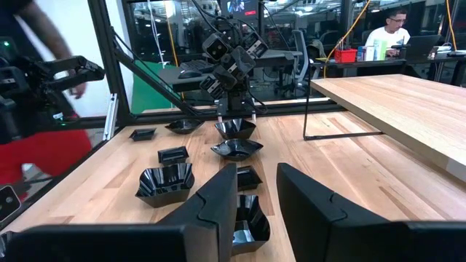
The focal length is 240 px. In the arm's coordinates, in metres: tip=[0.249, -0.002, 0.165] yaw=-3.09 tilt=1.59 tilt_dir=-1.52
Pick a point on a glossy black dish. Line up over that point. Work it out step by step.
Glossy black dish: pixel (165, 182)
Going straight down, the gripper lands: below the image
Error right in the image ≈ -0.148 m
Error up in the image ≈ 0.258 m
Image right, in the arm's axes = (cos(yaw), sin(yaw)) = (cos(-3.09), sin(-3.09)) = (-0.999, -0.052)
Image up, in the arm's axes = (-sin(yaw), cos(yaw)) = (0.052, -0.999)
Move = error right × image right + error up × image up = -0.148 × (-0.999, -0.052) + 0.258 × (0.052, -0.999) = (0.161, -0.250) m
Goal = tip + move = (0.249, -0.002) + (0.161, -0.250) = (0.410, -0.252) m
Distance to move = √(0.161² + (-0.250)²) = 0.297 m
Lined up before moving (within 0.02 m)? 0.297 ≥ 0.02, so no
